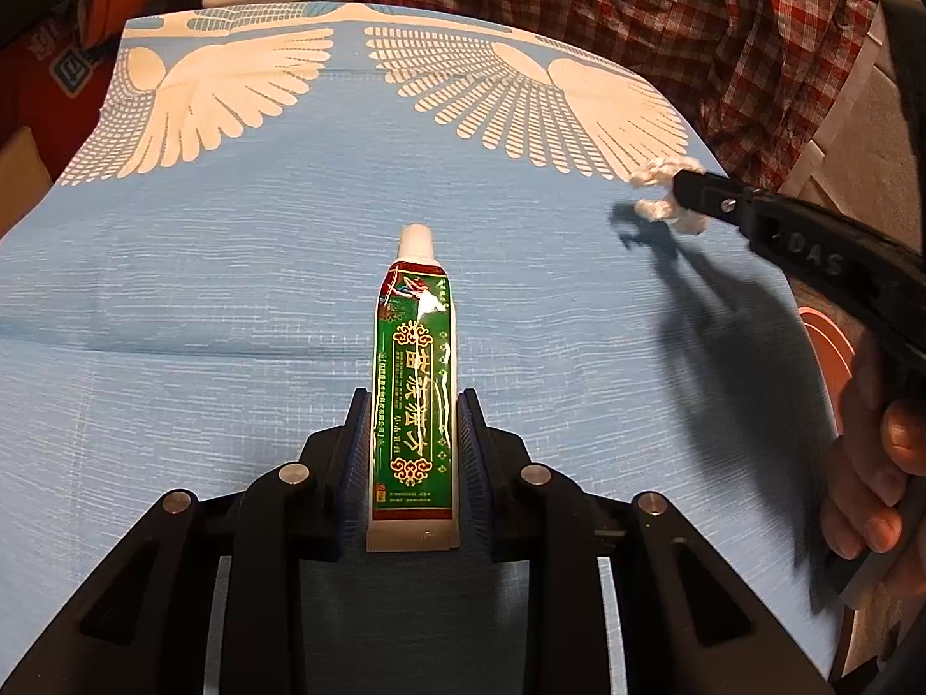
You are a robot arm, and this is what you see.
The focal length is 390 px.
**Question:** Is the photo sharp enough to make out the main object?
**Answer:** Yes, the middle of the photo is clear enough to make out the main object, despite some glare on it.

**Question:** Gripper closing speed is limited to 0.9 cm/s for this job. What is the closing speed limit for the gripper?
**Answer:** The gripper's closing speed limit is 0.9 cm/s.

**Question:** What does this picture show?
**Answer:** A green tube with a white cap lies on a blue cloth between the black jaws of a gripper.

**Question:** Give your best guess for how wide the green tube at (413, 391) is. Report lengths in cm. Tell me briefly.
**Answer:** About 2.6cm across.

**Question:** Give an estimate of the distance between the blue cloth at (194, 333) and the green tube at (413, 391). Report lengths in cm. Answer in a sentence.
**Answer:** It comes to 8.4cm.

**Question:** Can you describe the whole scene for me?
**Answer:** A blue cloth with pale wing-like patterns is spread out, and a green tube with yellow Chinese characters lies on it between two black gripper jaws. On the right, a hand holds a black tool with something white and crumpled at its tip. Red checked fabric can be seen at the top right.

